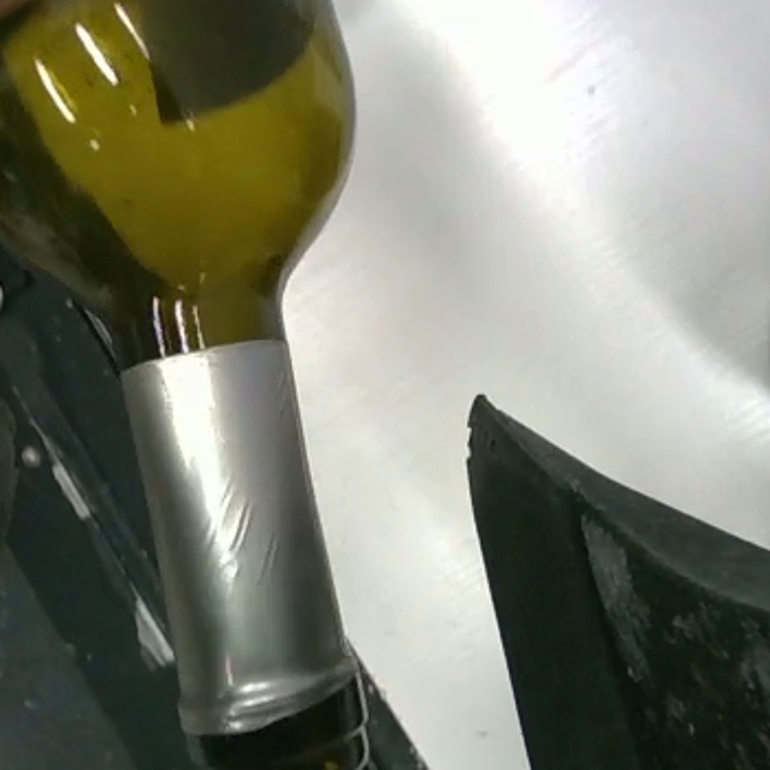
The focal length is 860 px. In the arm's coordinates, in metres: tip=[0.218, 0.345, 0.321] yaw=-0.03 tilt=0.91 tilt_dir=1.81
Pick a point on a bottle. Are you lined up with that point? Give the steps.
Bottle: at (141, 47)
Spot straight below the gripper: (240, 423)
Error right in the image ≈ -0.006 m
Error up in the image ≈ 0.058 m
Image right, in the arm's axes = (cos(yaw), sin(yaw)) = (cos(-0.03), sin(-0.03)) = (1.000, -0.030)
Image up, in the arm's axes = (-sin(yaw), cos(yaw)) = (0.030, 1.000)
Move = error right · image right + error up · image up = -0.006 · (1.000, -0.030) + 0.058 · (0.030, 1.000) = (-0.004, 0.058) m
Goal = tip + move = (0.218, 0.345) + (-0.004, 0.058) = (0.214, 0.403) m
Length of the move = √((-0.004)² + 0.058²) = 0.058 m
Lined up (within 0.02 m)? 0.058 ≥ 0.02, so no
